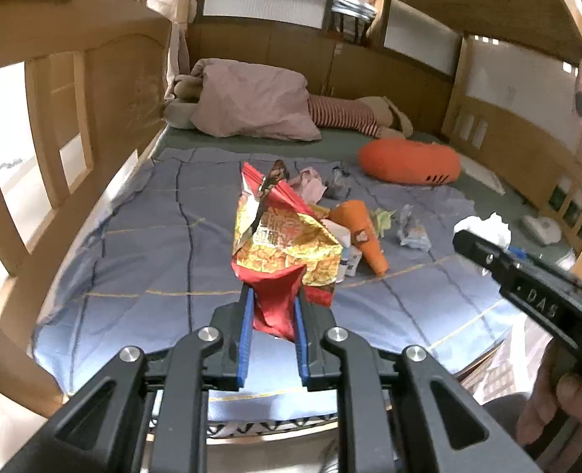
Estimate depth: point (373, 356). Round it.
Answer: 3 in
Estimate depth: point (184, 291).
(A) 9 in (B) 13 in
Answer: (B)
Estimate depth: point (173, 155).
(A) 26 in (B) 52 in (C) 104 in
Answer: (A)
Estimate depth: point (103, 305).
(A) 24 in (B) 5 in (C) 11 in
Answer: (C)
Estimate depth: point (320, 197).
(A) 13 in (B) 22 in
Answer: (B)
Estimate depth: point (440, 264).
(A) 9 in (B) 5 in (C) 19 in
Answer: (C)
